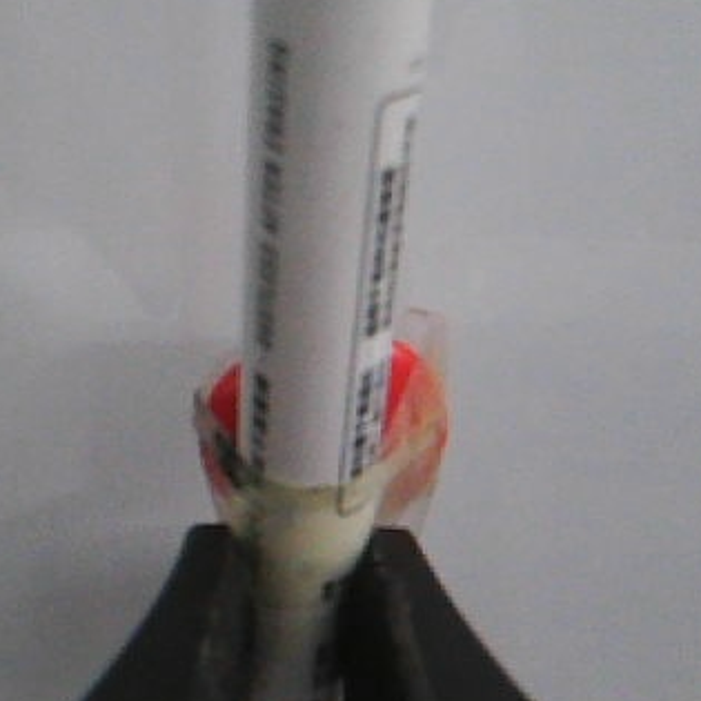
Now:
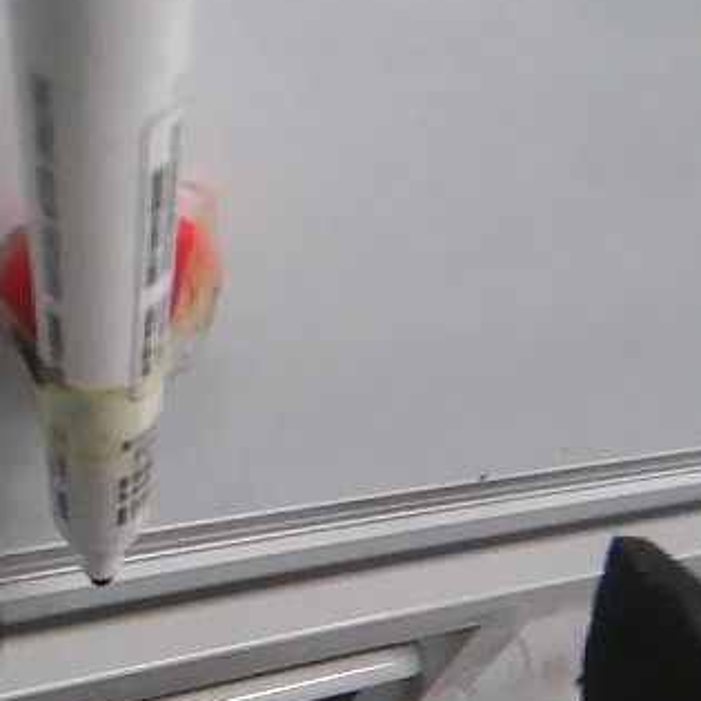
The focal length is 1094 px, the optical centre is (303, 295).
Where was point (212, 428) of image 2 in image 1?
hidden
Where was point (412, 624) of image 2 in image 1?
out of view
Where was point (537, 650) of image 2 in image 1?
out of view
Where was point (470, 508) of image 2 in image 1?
out of view
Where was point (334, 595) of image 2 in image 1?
out of view
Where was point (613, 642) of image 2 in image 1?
on the gripper
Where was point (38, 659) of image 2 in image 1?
out of view
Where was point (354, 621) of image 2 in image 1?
out of view
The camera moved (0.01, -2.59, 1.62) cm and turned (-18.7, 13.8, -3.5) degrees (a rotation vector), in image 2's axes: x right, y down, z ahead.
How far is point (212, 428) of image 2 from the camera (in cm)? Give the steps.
In image 1: hidden, so can't triangulate
Depth ≈ 19.4 cm
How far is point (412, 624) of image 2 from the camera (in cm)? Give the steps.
In image 1: out of view, so can't triangulate
Depth ≈ 28.8 cm
